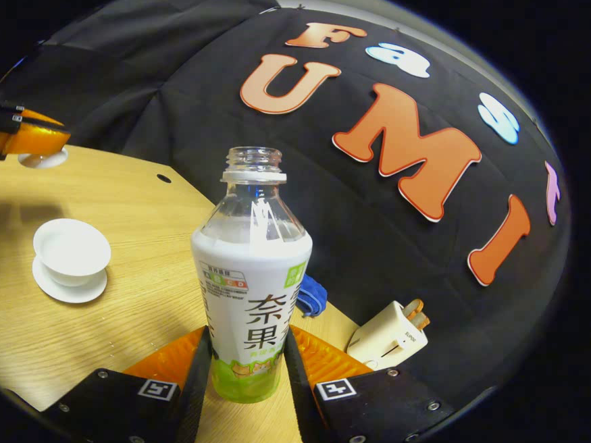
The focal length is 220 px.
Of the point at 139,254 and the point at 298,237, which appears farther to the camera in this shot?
the point at 139,254

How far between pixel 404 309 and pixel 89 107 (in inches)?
49.98

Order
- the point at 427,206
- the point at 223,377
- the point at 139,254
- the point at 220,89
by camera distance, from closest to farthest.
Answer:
the point at 223,377, the point at 139,254, the point at 427,206, the point at 220,89

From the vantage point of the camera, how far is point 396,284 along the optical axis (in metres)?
0.494

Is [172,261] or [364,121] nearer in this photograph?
[172,261]

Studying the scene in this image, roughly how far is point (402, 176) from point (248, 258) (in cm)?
51.4

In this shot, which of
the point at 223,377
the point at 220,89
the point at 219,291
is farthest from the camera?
the point at 220,89

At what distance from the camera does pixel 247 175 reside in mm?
83

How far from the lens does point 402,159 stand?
1.554 ft

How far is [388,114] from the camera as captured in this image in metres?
0.474

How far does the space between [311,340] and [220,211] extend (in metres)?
0.101

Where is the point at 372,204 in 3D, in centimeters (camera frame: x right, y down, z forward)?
(19.0, -4.7, 50.8)

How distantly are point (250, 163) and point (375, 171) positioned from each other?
0.481 metres

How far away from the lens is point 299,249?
3.30 inches

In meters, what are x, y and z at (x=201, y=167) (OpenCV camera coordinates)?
(-0.300, -0.207, 0.648)

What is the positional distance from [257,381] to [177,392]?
0.228 feet

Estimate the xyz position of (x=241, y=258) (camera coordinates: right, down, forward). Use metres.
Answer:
(-0.019, 0.015, 0.073)

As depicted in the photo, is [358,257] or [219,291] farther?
[358,257]

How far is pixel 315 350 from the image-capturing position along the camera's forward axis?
0.334 feet

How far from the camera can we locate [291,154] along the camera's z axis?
1.836 ft

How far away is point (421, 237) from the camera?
1.539 ft

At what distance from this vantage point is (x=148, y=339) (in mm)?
166

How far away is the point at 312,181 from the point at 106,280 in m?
0.501
